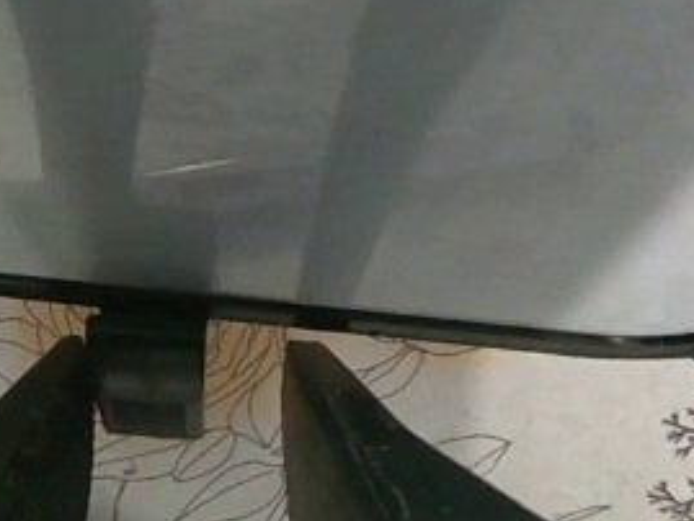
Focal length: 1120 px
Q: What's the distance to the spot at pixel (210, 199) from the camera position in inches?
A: 4.1 in
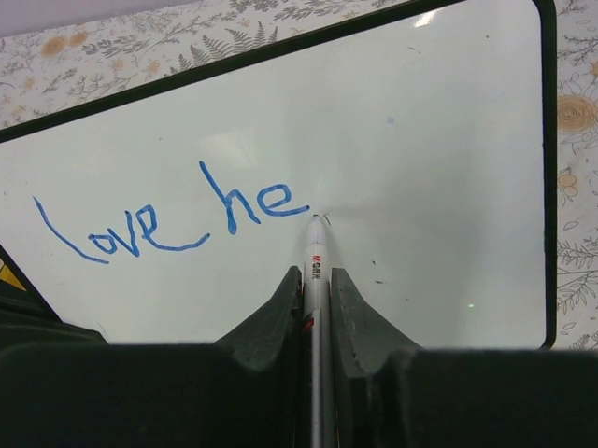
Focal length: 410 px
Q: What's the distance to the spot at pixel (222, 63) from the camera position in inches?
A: 6.8 in
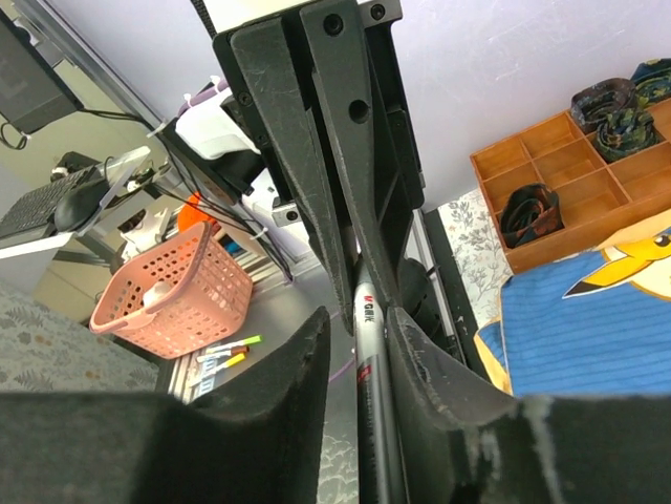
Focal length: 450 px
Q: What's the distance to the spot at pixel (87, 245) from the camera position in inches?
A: 109.7 in
